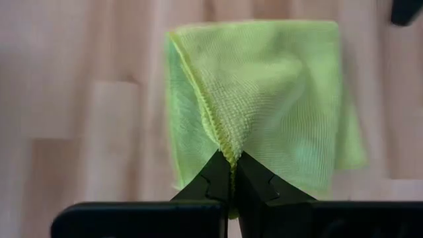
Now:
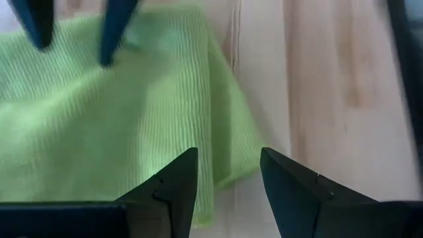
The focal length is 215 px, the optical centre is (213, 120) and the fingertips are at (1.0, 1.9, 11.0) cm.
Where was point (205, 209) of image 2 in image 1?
[324, 184]
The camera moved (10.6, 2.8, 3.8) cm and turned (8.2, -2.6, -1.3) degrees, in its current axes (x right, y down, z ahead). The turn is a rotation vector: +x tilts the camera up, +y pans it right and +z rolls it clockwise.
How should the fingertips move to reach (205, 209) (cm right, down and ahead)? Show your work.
Same point in image 1: (324, 184)
Lens distortion: small
Corrected for the turn = (324, 184) rotated by (-8.2, 2.6, 1.3) degrees = (342, 224)
Parallax in x = 342 - 205 = 137 px
Pixels from centre = 342 - 213 = 129 px
Depth = (focal length · move right - pixels from centre · move ahead) / parallax = (215 · 10.6 - 129 · 3.8) / 137 = (2279 - 490.2) / 137 = 1788.8 / 137 = 13.1 cm
Right of the camera = (x - centre x) · depth / focal length = (205 - 213) · 13.1 / 215 = -0.5 cm
Down from the camera = (y - centre y) · depth / focal length = (209 - 120) · 13.1 / 215 = 5.4 cm
From the fingertips = (right, down, depth) - fingertips = (-0.5, 5.4, 13.1) - (1.0, 1.9, 11.0) = (-1.5, 3.5, 2.1) cm
Between the fingers? no
